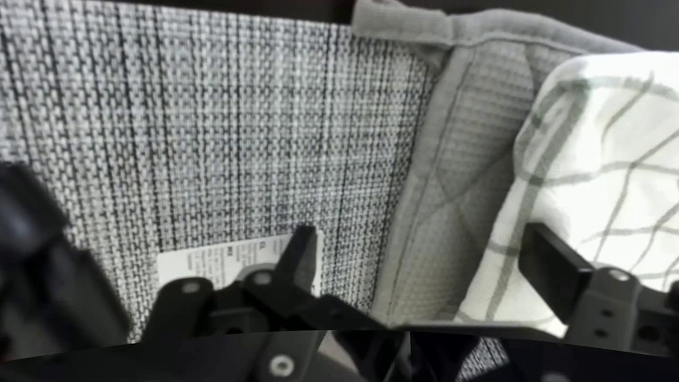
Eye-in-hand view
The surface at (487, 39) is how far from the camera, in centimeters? Roughly 15.0 cm from the viewpoint.
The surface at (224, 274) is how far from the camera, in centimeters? It's 15.5 cm away.
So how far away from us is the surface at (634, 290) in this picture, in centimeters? About 10.9 cm from the camera.
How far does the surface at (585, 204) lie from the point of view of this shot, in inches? The camera is 6.3 in from the surface at (585, 204).
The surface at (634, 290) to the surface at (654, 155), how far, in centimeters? Straight line: 9.9 cm.
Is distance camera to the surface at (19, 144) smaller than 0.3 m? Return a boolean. true
